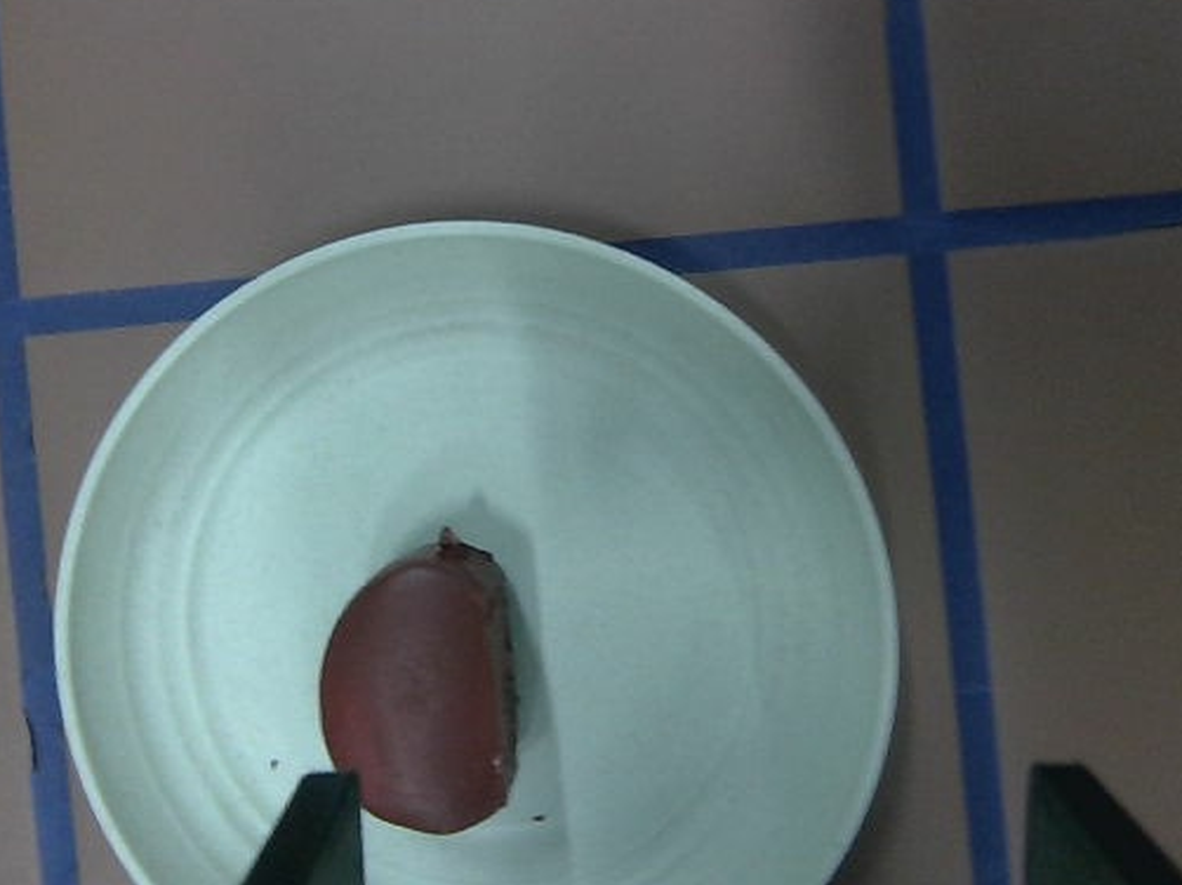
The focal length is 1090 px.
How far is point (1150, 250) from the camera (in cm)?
27.6
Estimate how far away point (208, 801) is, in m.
0.27
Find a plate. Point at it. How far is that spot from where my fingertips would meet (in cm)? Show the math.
Where the fingertips would meet: pixel (686, 792), depth ≈ 16.0 cm
Plate: pixel (526, 387), depth ≈ 27.6 cm
Ahead = object depth − fingertip depth = 27.6 − 16.0 = 11.6 cm
Right of the fingertips ≈ -3.2 cm
Down from the fingertips ≈ -6.1 cm
Total distance = √(ahead² + right² + down²) = √(11.6² + (-3.2)² + (-6.1)²) = 13.5 cm
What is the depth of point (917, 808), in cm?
27.9
